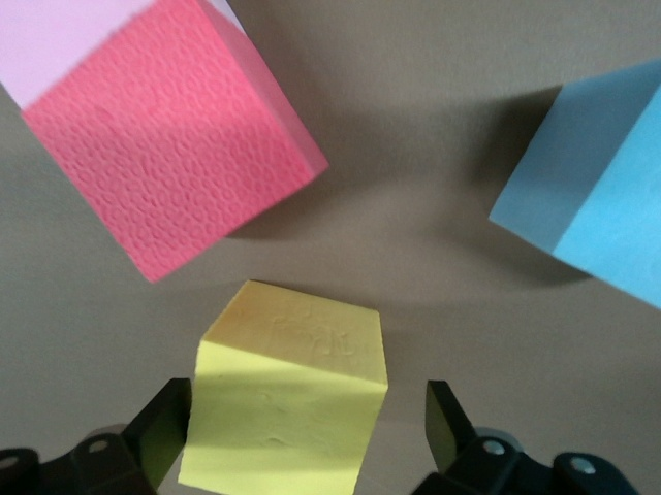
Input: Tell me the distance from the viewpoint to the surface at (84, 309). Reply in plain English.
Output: Judging by eye, the surface at (84, 309) is 19.3 cm from the camera.
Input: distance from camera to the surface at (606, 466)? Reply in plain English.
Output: The camera is separated from the surface at (606, 466) by 9.5 cm.
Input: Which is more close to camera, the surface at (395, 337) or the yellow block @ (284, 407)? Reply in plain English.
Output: Looking at the surface at (395, 337) and the yellow block @ (284, 407), the camera sits closer to the yellow block @ (284, 407).
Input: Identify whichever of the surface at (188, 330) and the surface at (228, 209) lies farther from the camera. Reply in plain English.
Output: Between the surface at (188, 330) and the surface at (228, 209), the greater distance from the camera belongs to the surface at (188, 330).
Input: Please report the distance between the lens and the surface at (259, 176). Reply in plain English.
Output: The surface at (259, 176) sits 11.0 cm from the camera.
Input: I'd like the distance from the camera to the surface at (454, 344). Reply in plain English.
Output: Seen from the camera, the surface at (454, 344) lies at a depth of 18.6 cm.
